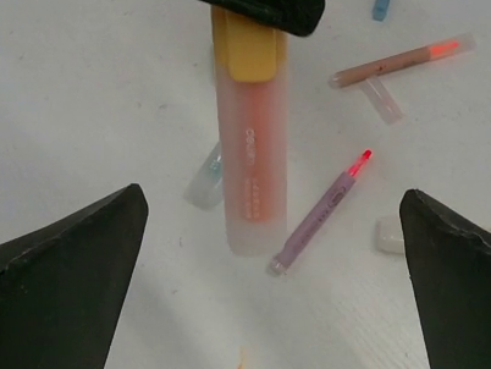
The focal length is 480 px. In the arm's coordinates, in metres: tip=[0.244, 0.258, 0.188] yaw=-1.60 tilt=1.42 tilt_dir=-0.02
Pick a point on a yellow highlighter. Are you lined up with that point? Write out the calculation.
Yellow highlighter: at (249, 49)
Spot straight below the gripper: (298, 315)
Offset right in the image ~ -0.005 m
Offset up in the image ~ 0.038 m
Image right, in the arm's axes = (cos(yaw), sin(yaw)) = (cos(-1.60), sin(-1.60)) = (-0.029, -1.000)
Image up, in the arm's axes = (-sin(yaw), cos(yaw)) = (1.000, -0.029)
Move = offset right * image right + offset up * image up = -0.005 * (-0.029, -1.000) + 0.038 * (1.000, -0.029) = (0.038, 0.004) m
Target = tip + move = (0.244, 0.258) + (0.038, 0.004) = (0.282, 0.262) m
Length of the move = sqrt(0.038**2 + 0.004**2) = 0.038 m
Lined up (within 0.02 m)? 0.038 >= 0.02, so no
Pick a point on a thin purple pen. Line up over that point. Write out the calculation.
Thin purple pen: at (318, 216)
Spot straight below the gripper: (298, 315)
Offset right in the image ~ 0.013 m
Offset up in the image ~ 0.060 m
Image right, in the arm's axes = (cos(yaw), sin(yaw)) = (cos(-1.60), sin(-1.60)) = (-0.029, -1.000)
Image up, in the arm's axes = (-sin(yaw), cos(yaw)) = (1.000, -0.029)
Move = offset right * image right + offset up * image up = 0.013 * (-0.029, -1.000) + 0.060 * (1.000, -0.029) = (0.060, -0.015) m
Target = tip + move = (0.244, 0.258) + (0.060, -0.015) = (0.304, 0.243) m
Length of the move = sqrt(0.060**2 + (-0.015)**2) = 0.062 m
Lined up to begin with (within 0.02 m)? 0.062 >= 0.02, so no
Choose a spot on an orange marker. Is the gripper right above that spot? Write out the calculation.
Orange marker: at (461, 43)
Spot straight below the gripper: (298, 315)
Offset right in the image ~ 0.131 m
Offset up in the image ~ 0.206 m
Image right, in the arm's axes = (cos(yaw), sin(yaw)) = (cos(-1.60), sin(-1.60)) = (-0.029, -1.000)
Image up, in the arm's axes = (-sin(yaw), cos(yaw)) = (1.000, -0.029)
Move = offset right * image right + offset up * image up = 0.131 * (-0.029, -1.000) + 0.206 * (1.000, -0.029) = (0.202, -0.137) m
Target = tip + move = (0.244, 0.258) + (0.202, -0.137) = (0.446, 0.121) m
Length of the move = sqrt(0.202**2 + (-0.137)**2) = 0.244 m
Lined up (within 0.02 m)? 0.244 >= 0.02, so no
